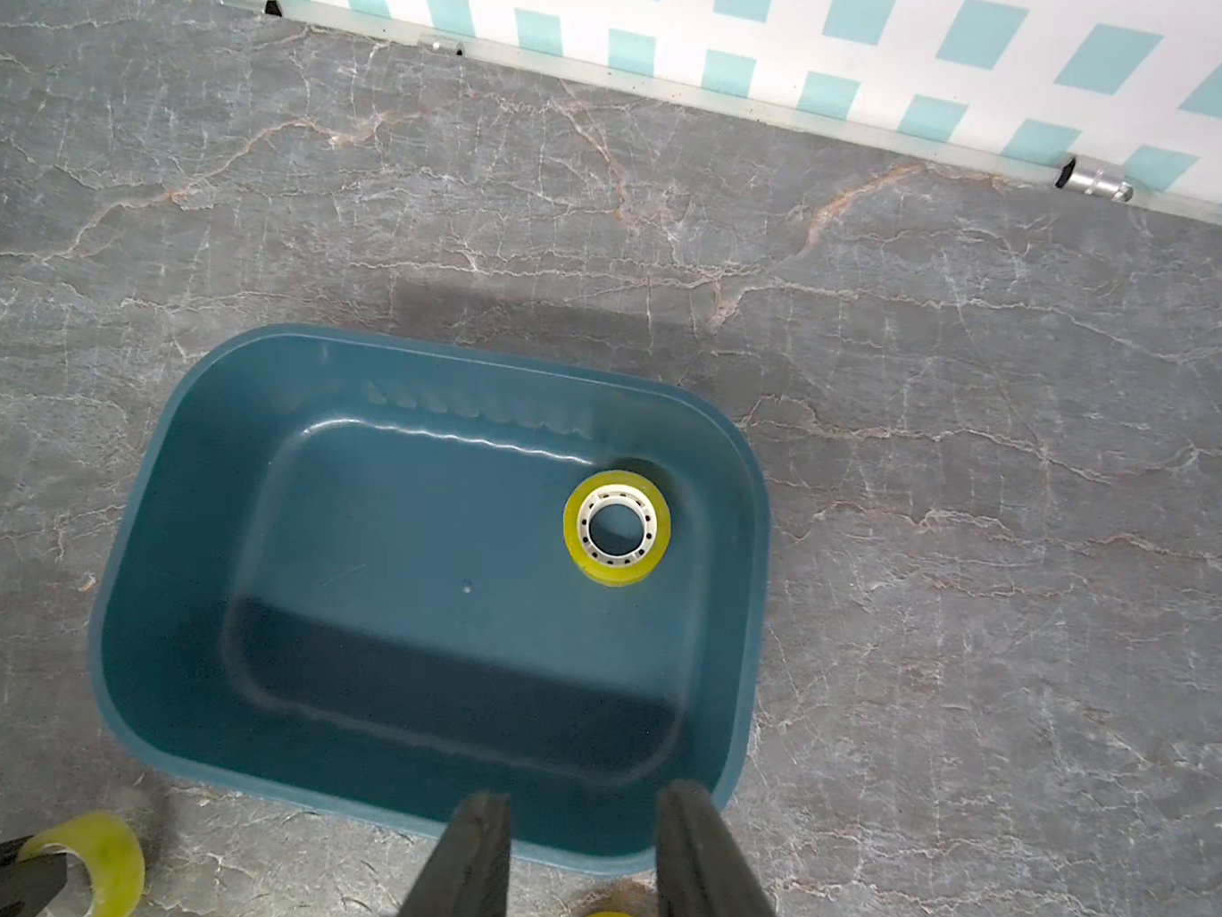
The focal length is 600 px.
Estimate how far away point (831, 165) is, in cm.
33.3
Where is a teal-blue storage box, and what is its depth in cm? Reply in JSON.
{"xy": [183, 552], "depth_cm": 26.1}
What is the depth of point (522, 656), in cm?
27.7
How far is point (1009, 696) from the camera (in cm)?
26.7
